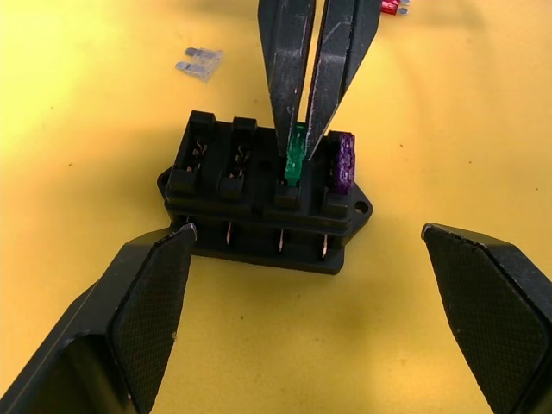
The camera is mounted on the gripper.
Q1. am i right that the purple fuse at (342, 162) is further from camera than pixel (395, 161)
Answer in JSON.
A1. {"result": false}

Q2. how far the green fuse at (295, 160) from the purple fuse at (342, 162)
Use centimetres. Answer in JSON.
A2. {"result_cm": 1.5}

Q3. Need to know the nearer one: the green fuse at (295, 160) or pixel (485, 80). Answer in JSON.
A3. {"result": "green fuse at (295, 160)"}

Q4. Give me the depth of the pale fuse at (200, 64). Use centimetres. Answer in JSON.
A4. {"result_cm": 17.0}

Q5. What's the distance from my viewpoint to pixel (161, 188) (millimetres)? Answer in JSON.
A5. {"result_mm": 134}

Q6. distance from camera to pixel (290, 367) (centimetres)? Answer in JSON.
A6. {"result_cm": 11.3}

